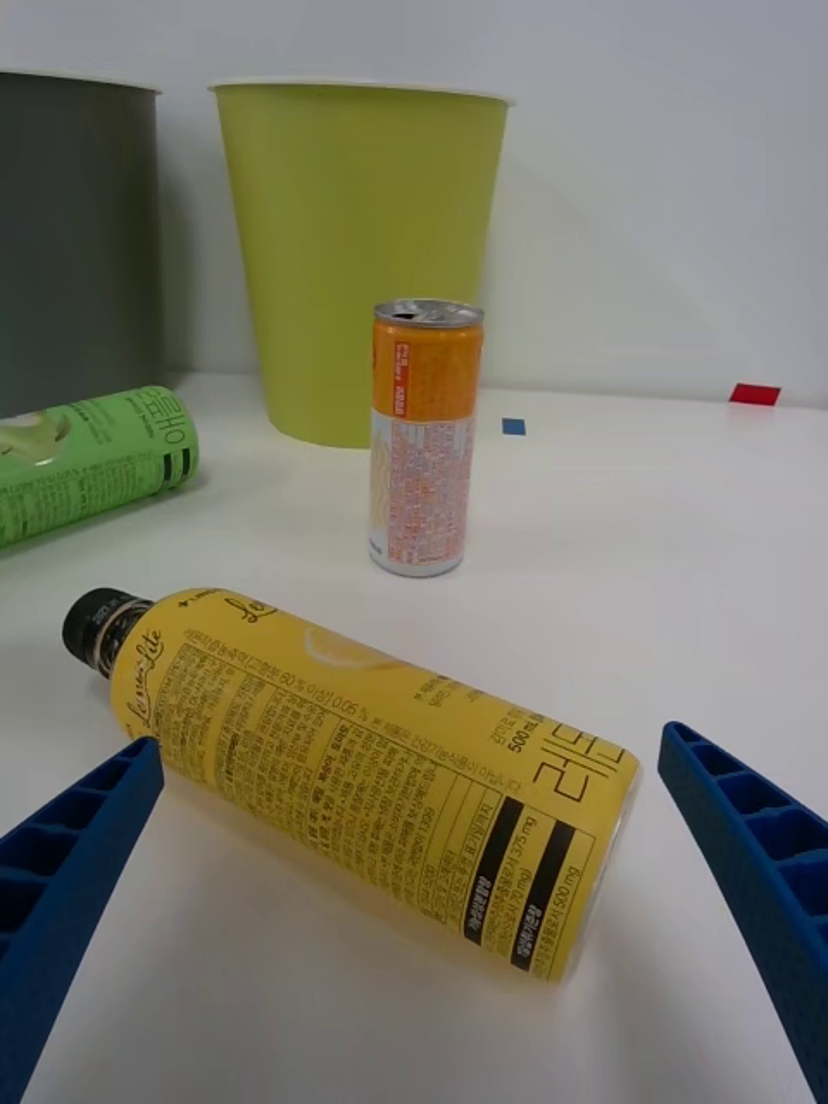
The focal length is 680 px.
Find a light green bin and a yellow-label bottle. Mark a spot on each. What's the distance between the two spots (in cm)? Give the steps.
Light green bin: pixel (359, 249), depth ≈ 42.7 cm
Yellow-label bottle: pixel (363, 771), depth ≈ 18.0 cm
Offset across the image ≈ 25.2 cm
Depth offset = 42.7 - 18.0 = 24.7 cm
Distance = √(offset across the image² + depth offset²) = √(25.2² + 24.7²) = 35.3 cm
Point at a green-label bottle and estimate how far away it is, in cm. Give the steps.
Location: (85, 457)
Edge pixels: (69, 406), (105, 510)
Size in pixels = √((105 - 69)² + (510 - 406)²) = 110 px
Physical size ≈ 6.1 cm
Depth = focal length · physical size / size in pixels = 680 · 6.1 / 110 = 37.7 cm
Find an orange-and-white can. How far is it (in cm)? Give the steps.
Location: (423, 437)
Edge pixels: (422, 577), (428, 301)
Size in pixels = √((428 - 422)² + (577 - 301)²) = 276 px
Physical size ≈ 13.8 cm
Depth = focal length · physical size / size in pixels = 680 · 13.8 / 276 = 34.0 cm
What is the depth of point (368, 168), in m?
0.40
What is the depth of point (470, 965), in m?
0.19
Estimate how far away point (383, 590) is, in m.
0.35
